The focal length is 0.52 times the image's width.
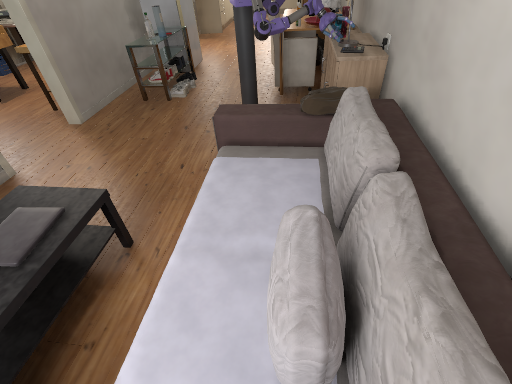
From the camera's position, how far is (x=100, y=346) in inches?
51.20

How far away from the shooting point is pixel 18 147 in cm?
288.9

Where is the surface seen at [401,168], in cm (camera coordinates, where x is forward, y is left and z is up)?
(101.7, -54.2, 8.8)

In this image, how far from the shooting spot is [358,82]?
181.0 centimetres

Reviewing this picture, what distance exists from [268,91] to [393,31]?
7.093 ft

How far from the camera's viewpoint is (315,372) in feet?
1.971

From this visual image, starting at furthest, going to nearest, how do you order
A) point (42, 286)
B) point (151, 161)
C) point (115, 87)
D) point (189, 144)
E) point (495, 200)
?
point (115, 87), point (189, 144), point (151, 161), point (42, 286), point (495, 200)

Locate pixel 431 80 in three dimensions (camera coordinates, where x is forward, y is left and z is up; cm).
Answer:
(116.5, -74.9, 47.6)

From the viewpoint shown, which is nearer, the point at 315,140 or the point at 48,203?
the point at 48,203

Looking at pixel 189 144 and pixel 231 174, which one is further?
pixel 189 144

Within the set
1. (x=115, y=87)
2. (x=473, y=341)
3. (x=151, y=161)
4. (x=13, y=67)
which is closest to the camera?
(x=473, y=341)

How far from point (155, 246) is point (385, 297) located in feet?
4.792

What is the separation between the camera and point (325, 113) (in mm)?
1626

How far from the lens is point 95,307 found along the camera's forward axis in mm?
1454

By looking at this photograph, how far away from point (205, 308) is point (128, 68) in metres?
4.258

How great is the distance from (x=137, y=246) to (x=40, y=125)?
8.687 ft

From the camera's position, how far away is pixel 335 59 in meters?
1.807

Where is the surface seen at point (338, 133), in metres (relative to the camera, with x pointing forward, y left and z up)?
(1.351, -0.408, 0.289)

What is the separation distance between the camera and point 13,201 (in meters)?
1.463

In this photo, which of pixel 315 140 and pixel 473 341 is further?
pixel 315 140

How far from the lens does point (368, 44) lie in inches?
75.32

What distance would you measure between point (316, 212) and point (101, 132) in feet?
9.829

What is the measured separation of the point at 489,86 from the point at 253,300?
1004mm
